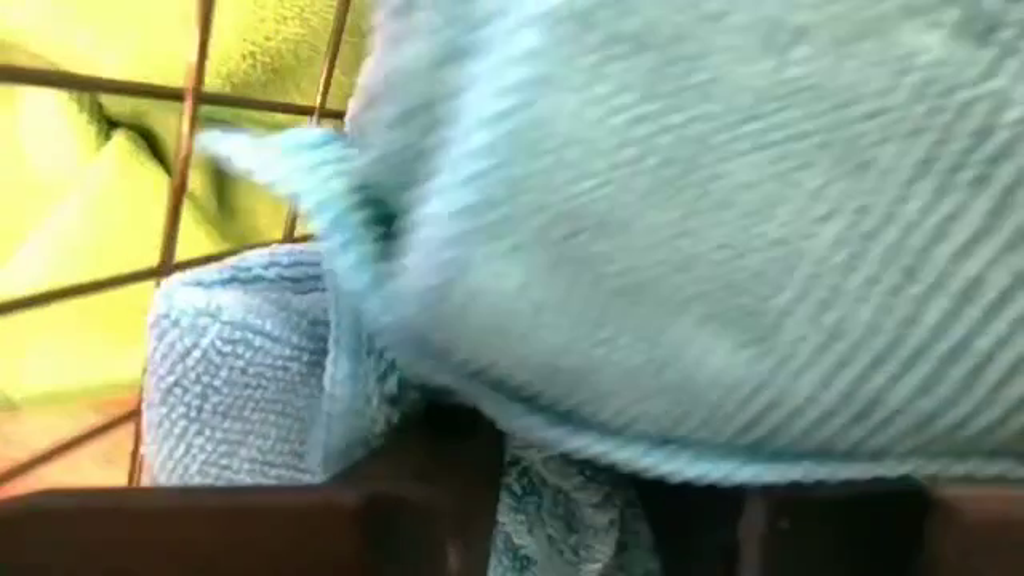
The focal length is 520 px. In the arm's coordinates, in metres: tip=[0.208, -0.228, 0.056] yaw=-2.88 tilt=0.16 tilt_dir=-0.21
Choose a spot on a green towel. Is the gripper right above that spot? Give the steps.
Green towel: pixel (87, 143)
Going straight down, the gripper lands at: (572, 375)
Offset right in the picture ≈ -0.149 m
Offset up in the picture ≈ 0.045 m
Picture right, in the arm's axes = (cos(yaw), sin(yaw)) = (cos(-2.88), sin(-2.88)) = (-0.966, -0.259)
Picture up, in the arm's axes = (-sin(yaw), cos(yaw)) = (0.259, -0.966)
Move = offset right × picture right + offset up × picture up = -0.149 × (-0.966, -0.259) + 0.045 × (0.259, -0.966) = (0.156, -0.005) m
Goal = tip + move = (0.208, -0.228) + (0.156, -0.005) = (0.364, -0.233) m
Distance to move = √(0.156² + (-0.005)²) = 0.156 m
Lined up (within 0.02 m)? 0.156 ≥ 0.02, so no
